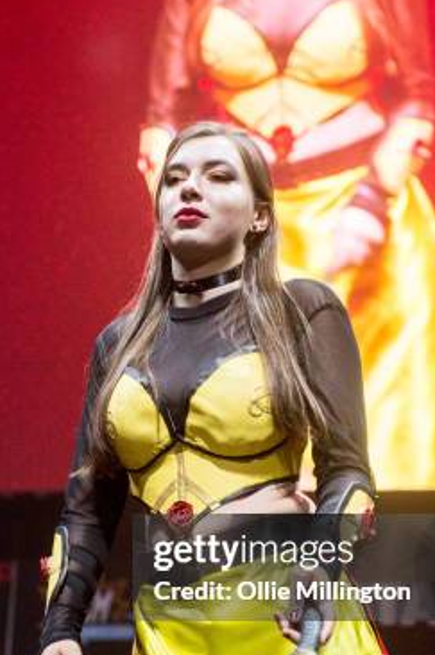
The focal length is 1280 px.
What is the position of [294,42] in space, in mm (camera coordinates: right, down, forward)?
(200, -742, 3357)

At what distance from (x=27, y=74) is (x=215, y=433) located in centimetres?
197

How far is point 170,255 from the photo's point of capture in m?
2.01

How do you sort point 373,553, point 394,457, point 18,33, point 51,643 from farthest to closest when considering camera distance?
point 18,33, point 394,457, point 373,553, point 51,643

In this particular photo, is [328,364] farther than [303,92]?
No

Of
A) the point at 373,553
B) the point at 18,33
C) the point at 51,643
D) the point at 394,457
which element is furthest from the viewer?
the point at 18,33

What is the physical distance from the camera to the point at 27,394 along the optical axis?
3195 millimetres

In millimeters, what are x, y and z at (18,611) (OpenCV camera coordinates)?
(-576, 821, 3664)

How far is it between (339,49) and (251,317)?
163 centimetres

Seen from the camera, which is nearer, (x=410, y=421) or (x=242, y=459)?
(x=242, y=459)

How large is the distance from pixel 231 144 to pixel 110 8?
1.67 m

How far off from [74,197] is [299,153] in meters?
0.60

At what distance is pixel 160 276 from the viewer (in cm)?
203

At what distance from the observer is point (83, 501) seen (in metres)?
1.94

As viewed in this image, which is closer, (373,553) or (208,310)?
(208,310)

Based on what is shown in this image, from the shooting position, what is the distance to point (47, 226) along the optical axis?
11.0ft

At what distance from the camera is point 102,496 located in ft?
6.42

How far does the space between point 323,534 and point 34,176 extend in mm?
1934

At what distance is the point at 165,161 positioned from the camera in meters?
2.03

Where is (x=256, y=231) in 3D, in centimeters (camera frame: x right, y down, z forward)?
(6, -15, 203)

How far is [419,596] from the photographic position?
3.04 meters

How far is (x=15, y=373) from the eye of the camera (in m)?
3.22

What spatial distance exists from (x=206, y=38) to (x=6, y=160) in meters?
0.62
